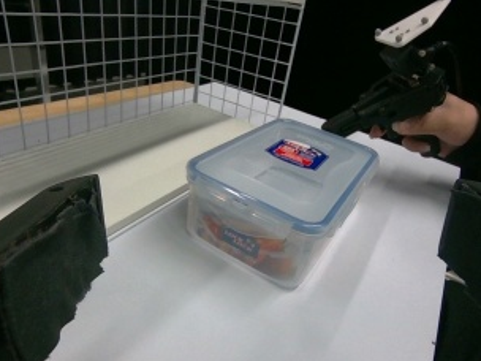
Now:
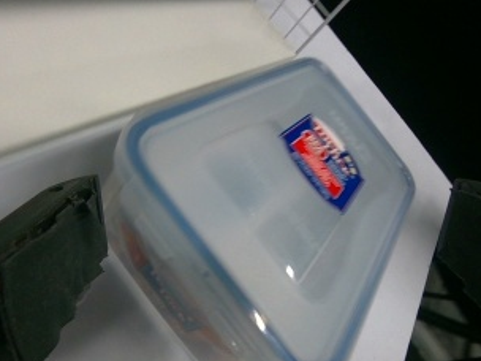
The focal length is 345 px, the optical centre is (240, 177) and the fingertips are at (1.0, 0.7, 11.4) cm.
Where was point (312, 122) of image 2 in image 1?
[284, 141]
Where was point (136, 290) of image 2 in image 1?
[224, 255]
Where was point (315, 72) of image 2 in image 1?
[283, 123]
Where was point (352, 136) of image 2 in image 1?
[315, 141]
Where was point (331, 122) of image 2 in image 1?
[298, 139]
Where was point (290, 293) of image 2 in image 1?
[294, 202]
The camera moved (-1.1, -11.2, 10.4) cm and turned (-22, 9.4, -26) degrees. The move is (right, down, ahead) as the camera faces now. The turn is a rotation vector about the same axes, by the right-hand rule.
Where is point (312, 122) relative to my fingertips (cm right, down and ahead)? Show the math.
Match in image 1: (284, 141)
Lens distortion: small
With the camera's turn undone = (284, 141) rotated by (22, -9.4, 26) degrees = (275, 14)
Shift in y = 14 - 122 = -108 px
Pixels from centre = 14 - 177 = -163 px
Depth = (focal length × move down - pixels from centre × move ahead) / shift = (345 × (-11.2) - (-163) × 10.4) / (-108) = (-3864 - (-1695.2)) / (-108) = -2168.8 / (-108) = 20.1 cm
Right of the camera = (x - centre x) × depth / focal length = (312 - 240) × 20.1 / 345 = 4.2 cm
Down from the camera = (y - centre y) × depth / focal length = (122 - 177) × 20.1 / 345 = -3.2 cm
From the fingertips = (right, down, depth) - fingertips = (4.2, -3.2, 20.1) - (1.0, 0.7, 11.4) = (3.2, -3.9, 8.7) cm
If I closed now, would that point be between the fingertips? no
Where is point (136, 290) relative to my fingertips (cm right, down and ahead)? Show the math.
Match in image 1: (224, 255)
Lens distortion: small
With the camera's turn undone = (224, 255) rotated by (22, -9.4, 26) degrees = (165, 97)
Shift in y = 97 - 290 = -193 px
Pixels from centre = 97 - 177 = -80 px
Depth = (focal length × move down - pixels from centre × move ahead) / shift = (345 × (-11.2) - (-80) × 10.4) / (-193) = (-3864 - (-832)) / (-193) = -3032 / (-193) = 15.7 cm
Right of the camera = (x - centre x) × depth / focal length = (136 - 240) × 15.7 / 345 = -4.7 cm
Down from the camera = (y - centre y) × depth / focal length = (290 - 177) × 15.7 / 345 = 5.1 cm
From the fingertips = (right, down, depth) - fingertips = (-4.7, 5.1, 15.7) - (1.0, 0.7, 11.4) = (-5.7, 4.4, 4.3) cm
If I closed now, would that point be between the fingertips? no
